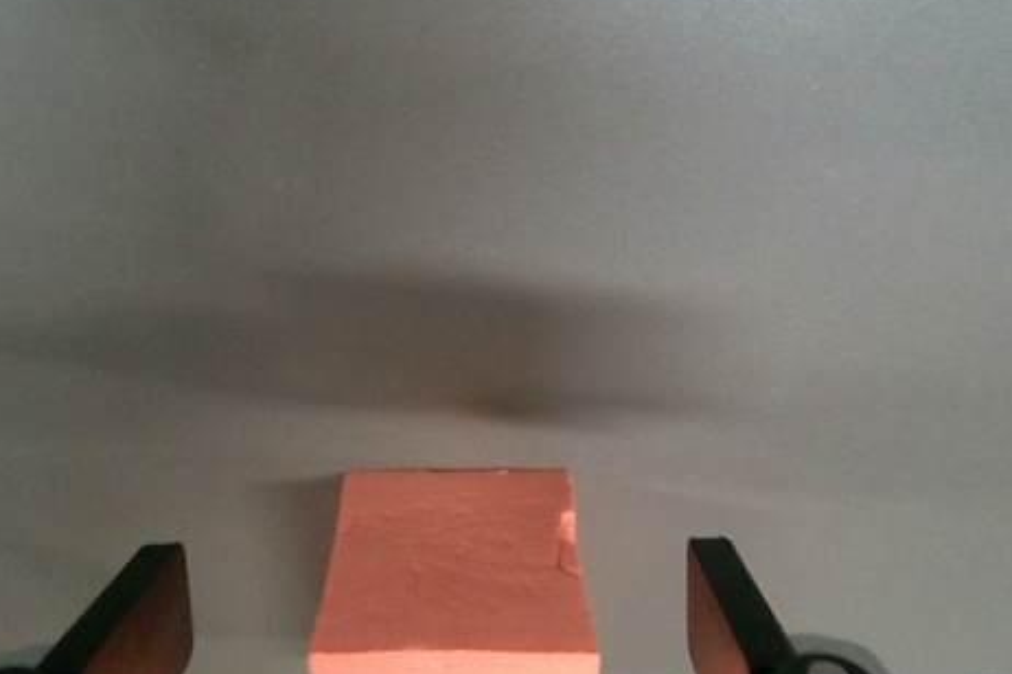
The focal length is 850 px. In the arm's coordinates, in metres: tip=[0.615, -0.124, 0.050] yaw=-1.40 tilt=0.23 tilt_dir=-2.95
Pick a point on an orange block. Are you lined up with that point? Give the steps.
Orange block: at (454, 646)
Where the gripper would land: (449, 413)
Error right in the picture ≈ 0.002 m
Error up in the picture ≈ -0.019 m
Picture right, in the arm's axes = (cos(yaw), sin(yaw)) = (cos(-1.40), sin(-1.40)) = (0.170, -0.985)
Picture up, in the arm's axes = (-sin(yaw), cos(yaw)) = (0.985, 0.170)
Move = error right × picture right + error up × picture up = 0.002 × (0.170, -0.985) + (-0.019) × (0.985, 0.170) = (-0.018, -0.005) m
Goal = tip + move = (0.615, -0.124) + (-0.018, -0.005) = (0.597, -0.129) m
Length of the move = √((-0.018)² + (-0.005)²) = 0.019 m
Lined up (within 0.02 m)? 0.019 < 0.02, so yes
